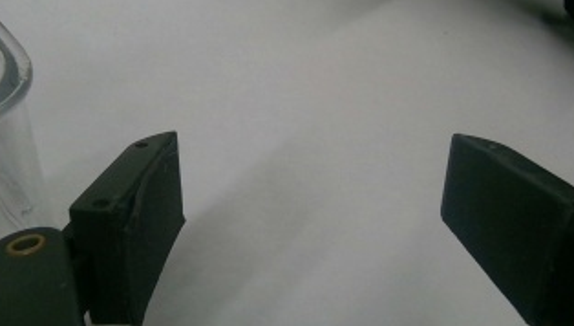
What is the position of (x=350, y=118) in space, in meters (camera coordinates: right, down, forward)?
(0.029, -0.021, 0.184)

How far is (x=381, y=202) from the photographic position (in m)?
0.17

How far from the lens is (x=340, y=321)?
0.443 feet

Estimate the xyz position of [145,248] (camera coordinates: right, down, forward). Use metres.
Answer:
(-0.027, 0.016, 0.074)

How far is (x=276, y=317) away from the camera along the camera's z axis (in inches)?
5.04

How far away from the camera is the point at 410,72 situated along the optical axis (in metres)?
0.22

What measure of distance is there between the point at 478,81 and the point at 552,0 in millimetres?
164

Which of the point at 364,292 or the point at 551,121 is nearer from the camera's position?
the point at 364,292

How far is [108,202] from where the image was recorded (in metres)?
0.07

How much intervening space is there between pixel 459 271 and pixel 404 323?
0.118ft

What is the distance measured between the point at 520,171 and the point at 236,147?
0.328 feet

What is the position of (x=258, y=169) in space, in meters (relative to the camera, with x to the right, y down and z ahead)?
(-0.011, 0.002, 0.153)

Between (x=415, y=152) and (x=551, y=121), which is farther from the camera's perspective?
(x=551, y=121)

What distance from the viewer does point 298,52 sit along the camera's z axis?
0.20 meters

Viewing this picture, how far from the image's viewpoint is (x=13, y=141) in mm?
125

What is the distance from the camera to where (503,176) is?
0.08 m

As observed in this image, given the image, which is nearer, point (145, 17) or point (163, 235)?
point (163, 235)

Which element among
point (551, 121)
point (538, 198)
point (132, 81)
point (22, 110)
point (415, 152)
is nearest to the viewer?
point (538, 198)

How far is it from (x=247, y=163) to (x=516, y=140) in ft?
0.51

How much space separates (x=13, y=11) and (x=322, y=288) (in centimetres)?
15.9

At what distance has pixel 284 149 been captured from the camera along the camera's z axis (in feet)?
0.53

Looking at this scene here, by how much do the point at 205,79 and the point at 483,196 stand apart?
0.12m

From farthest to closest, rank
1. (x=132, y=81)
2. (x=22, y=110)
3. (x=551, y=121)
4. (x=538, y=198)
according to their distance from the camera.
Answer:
1. (x=551, y=121)
2. (x=132, y=81)
3. (x=22, y=110)
4. (x=538, y=198)
